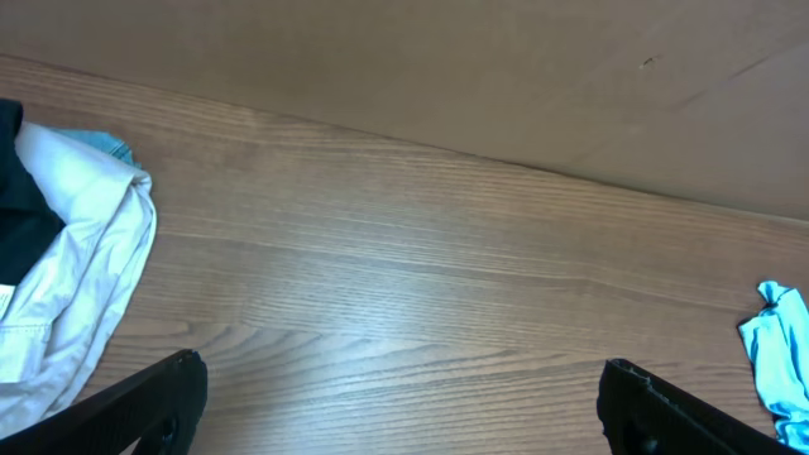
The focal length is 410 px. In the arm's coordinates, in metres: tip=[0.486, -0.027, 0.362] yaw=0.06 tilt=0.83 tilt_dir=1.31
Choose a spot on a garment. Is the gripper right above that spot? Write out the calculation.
Garment: pixel (32, 225)
Spot straight below the gripper: (289, 363)
Gap right in the picture: about -0.206 m
Gap up in the picture: about 0.100 m
Picture right, in the arm's axes = (cos(yaw), sin(yaw)) = (cos(0.06), sin(0.06)) = (0.998, 0.060)
Picture up, in the arm's axes = (-sin(yaw), cos(yaw)) = (-0.060, 0.998)
Move = gap right * picture right + gap up * picture up = -0.206 * (0.998, 0.060) + 0.100 * (-0.060, 0.998) = (-0.212, 0.087) m
Goal = tip + move = (0.486, -0.027) + (-0.212, 0.087) = (0.274, 0.060) m
Distance to move = sqrt((-0.212)^2 + 0.087^2) = 0.229 m
Lined up (within 0.02 m)? 0.229 >= 0.02, so no
